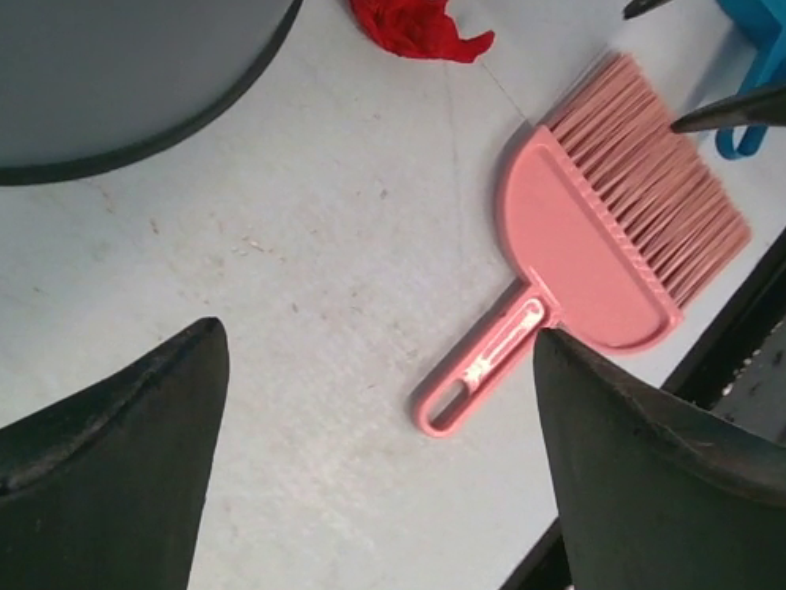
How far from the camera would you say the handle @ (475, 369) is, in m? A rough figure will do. Approx. 0.30 m
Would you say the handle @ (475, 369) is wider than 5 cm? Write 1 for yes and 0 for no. 0
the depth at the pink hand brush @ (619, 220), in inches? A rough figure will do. Approx. 13 in
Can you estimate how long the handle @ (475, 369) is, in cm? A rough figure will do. Approx. 8 cm
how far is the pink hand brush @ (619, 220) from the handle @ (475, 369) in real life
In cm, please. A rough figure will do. Approx. 10 cm
